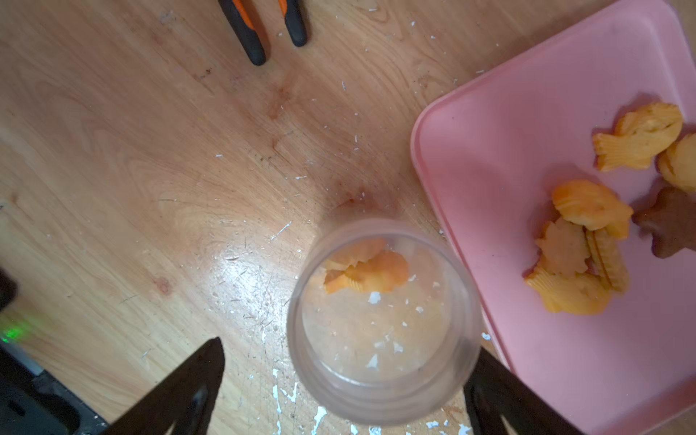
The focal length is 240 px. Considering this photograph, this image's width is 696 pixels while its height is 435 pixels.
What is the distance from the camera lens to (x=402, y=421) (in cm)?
8.1

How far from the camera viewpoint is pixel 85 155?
7.54 inches

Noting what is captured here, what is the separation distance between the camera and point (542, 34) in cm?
19.2

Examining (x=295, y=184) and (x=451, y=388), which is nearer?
(x=451, y=388)

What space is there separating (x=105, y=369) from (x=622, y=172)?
1.486 ft

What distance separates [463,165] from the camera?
196mm

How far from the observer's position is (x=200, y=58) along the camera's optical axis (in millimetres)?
188

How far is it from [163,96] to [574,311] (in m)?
0.358

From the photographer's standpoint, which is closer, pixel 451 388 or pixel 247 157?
pixel 451 388

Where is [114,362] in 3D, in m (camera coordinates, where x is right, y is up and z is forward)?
(-0.188, -0.117, 0.203)

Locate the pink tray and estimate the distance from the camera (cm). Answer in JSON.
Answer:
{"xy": [527, 113], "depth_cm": 19.4}

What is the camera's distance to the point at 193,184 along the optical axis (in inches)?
7.67

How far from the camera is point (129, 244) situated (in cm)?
19.7

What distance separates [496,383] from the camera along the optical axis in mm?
73

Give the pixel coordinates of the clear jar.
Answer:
[380, 338]

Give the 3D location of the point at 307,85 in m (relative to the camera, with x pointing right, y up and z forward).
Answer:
(-0.026, 0.093, 0.192)

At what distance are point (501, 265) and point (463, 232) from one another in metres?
0.041

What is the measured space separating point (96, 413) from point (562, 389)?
1.314ft
